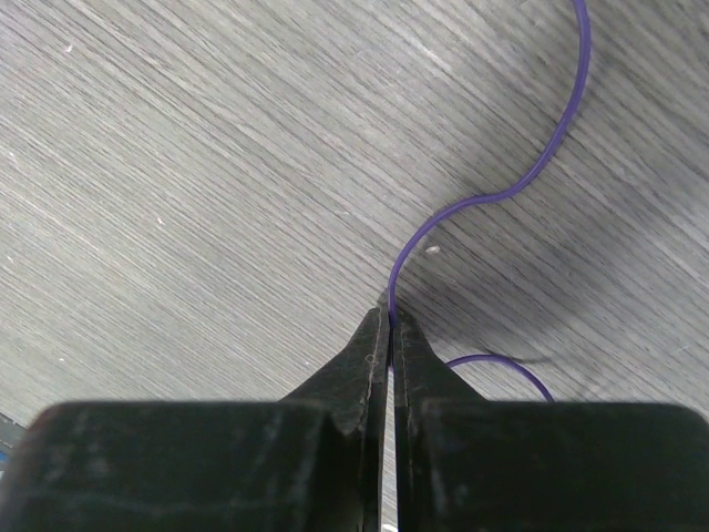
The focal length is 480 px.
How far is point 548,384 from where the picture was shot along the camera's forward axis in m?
0.144

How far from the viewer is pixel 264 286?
0.165 meters

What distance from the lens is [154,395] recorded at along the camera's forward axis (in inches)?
9.22

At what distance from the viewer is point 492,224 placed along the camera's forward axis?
0.396 feet

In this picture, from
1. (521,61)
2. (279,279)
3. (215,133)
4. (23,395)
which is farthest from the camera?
(23,395)

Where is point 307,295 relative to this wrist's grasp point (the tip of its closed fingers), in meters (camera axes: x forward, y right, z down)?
(0.011, -0.027, -0.008)

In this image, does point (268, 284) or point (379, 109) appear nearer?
point (379, 109)

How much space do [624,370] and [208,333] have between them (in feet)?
0.481

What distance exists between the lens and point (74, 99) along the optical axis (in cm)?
14.8

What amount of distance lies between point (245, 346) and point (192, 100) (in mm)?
93

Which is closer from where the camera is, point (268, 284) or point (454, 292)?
point (454, 292)

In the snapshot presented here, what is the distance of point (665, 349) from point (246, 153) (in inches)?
5.01

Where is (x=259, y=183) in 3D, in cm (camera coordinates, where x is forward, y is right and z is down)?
(14.1, -2.7, -2.4)

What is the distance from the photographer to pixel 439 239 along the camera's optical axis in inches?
5.09

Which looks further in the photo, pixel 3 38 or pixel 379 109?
pixel 3 38

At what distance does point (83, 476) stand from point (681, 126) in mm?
112

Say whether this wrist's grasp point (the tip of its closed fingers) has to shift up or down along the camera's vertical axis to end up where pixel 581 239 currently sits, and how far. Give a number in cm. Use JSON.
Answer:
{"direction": "up", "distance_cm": 2.4}

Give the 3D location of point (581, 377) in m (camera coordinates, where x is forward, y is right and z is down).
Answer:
(0.138, 0.068, 0.034)

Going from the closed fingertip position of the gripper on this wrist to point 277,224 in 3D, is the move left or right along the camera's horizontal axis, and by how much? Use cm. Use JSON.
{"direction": "left", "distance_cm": 3.4}

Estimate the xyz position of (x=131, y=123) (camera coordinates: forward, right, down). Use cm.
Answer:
(14.6, -6.5, -4.2)

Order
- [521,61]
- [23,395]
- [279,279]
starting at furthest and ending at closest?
[23,395], [279,279], [521,61]

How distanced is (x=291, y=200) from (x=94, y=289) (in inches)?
4.32

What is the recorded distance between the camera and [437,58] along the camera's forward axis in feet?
0.340

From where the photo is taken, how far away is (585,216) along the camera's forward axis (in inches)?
4.34

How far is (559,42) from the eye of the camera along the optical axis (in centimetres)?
9.3

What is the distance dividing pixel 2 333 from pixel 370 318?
0.212 meters

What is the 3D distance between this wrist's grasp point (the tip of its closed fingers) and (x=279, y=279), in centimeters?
4.0
